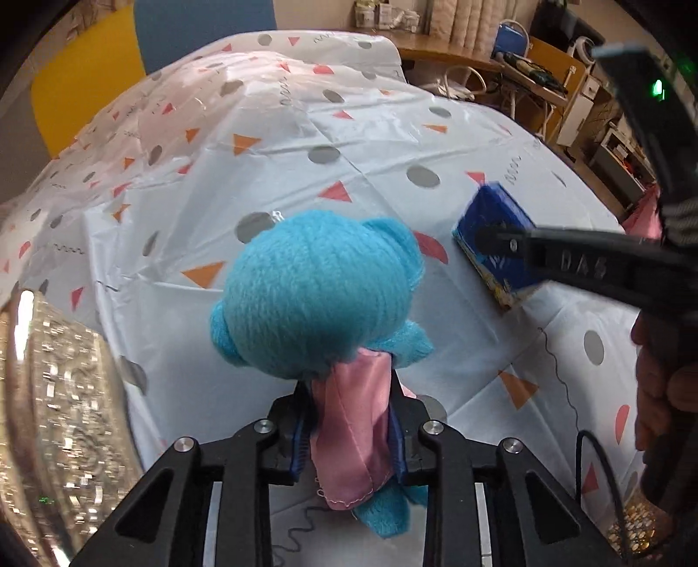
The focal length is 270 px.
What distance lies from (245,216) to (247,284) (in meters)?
0.141

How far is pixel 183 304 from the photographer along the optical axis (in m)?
0.163

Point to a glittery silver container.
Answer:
[43, 414]

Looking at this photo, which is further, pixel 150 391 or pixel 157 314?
pixel 157 314

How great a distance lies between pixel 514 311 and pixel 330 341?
0.492 ft

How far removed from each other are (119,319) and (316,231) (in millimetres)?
185

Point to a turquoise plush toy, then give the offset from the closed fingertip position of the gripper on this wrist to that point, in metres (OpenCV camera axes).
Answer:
(319,296), offset (-0.008, -0.037, -0.055)

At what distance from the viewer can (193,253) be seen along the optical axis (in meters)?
0.180

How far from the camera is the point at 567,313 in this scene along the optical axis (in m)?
0.164

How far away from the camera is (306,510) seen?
0.369 feet

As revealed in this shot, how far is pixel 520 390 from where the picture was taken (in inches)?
5.52

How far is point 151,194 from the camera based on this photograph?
0.204 meters

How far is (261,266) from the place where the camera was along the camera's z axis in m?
0.080

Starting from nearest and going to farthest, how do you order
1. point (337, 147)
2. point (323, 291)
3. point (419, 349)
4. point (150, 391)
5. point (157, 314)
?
point (323, 291) < point (419, 349) < point (150, 391) < point (157, 314) < point (337, 147)

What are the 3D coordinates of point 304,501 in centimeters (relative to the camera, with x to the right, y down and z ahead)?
(-2.3, 10.6, 11.5)

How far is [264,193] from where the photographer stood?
0.668 feet

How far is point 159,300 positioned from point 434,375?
19.4 cm

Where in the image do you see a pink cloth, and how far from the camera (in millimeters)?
[349, 436], 82 millimeters

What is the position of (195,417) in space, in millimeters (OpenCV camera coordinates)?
(-91, 68, 132)

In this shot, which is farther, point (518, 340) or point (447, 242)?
point (447, 242)

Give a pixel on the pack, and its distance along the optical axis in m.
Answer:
[493,218], 0.146 m
